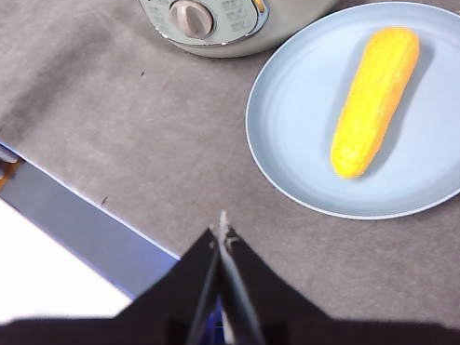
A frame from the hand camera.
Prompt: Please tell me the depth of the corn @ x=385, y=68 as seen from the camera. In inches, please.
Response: That's 12.6 in.

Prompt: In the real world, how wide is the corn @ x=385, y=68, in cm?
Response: That'd be about 3.6 cm.

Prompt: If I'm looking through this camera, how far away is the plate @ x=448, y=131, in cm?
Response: The depth is 31.5 cm.

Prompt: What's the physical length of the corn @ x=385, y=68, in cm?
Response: It's 12.9 cm long.

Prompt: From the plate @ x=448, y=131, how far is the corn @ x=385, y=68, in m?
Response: About 0.066 m, straight-line.

